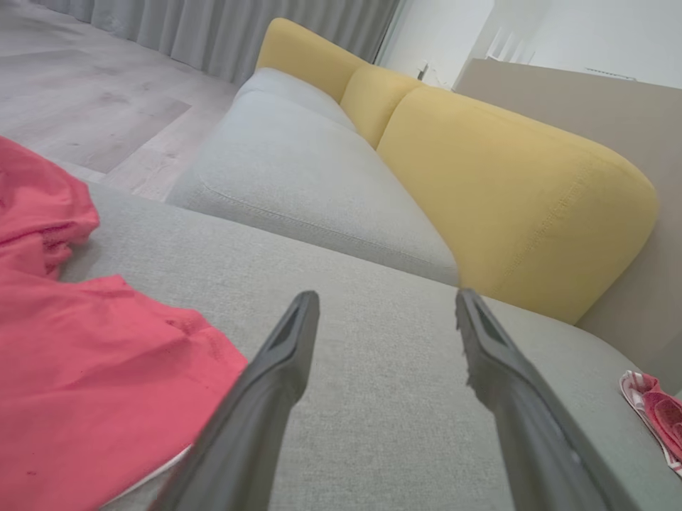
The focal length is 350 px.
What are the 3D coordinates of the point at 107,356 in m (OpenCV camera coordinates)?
(-0.124, 0.054, 0.196)

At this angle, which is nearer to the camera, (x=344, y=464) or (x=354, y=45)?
(x=344, y=464)

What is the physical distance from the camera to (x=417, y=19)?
8.308 feet

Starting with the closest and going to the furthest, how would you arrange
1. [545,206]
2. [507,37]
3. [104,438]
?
[104,438] → [545,206] → [507,37]

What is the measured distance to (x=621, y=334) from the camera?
2.260 feet

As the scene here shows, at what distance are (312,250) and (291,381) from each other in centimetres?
36.5

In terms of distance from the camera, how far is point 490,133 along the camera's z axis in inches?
33.56

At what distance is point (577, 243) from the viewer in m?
0.63

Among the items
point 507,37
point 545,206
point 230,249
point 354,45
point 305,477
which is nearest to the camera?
point 305,477

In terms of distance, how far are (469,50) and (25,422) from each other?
2.02 meters

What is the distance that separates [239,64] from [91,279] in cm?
355.8

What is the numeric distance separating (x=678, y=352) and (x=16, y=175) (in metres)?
1.04

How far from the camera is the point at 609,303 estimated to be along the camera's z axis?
72.9 centimetres

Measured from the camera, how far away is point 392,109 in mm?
1598

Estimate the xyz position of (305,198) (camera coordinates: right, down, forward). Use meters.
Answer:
(-0.061, -0.100, 0.630)

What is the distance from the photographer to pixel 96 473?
0.509 ft

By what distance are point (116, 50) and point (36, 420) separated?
124.41 inches

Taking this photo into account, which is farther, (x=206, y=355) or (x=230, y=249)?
(x=230, y=249)

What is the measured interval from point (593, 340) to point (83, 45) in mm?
3071

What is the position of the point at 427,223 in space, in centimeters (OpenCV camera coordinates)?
(21.2, -7.9, 84.2)

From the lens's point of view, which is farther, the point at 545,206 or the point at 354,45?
the point at 354,45

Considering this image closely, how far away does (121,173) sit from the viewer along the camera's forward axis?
116.6 centimetres

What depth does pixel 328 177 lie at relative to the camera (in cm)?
73.3
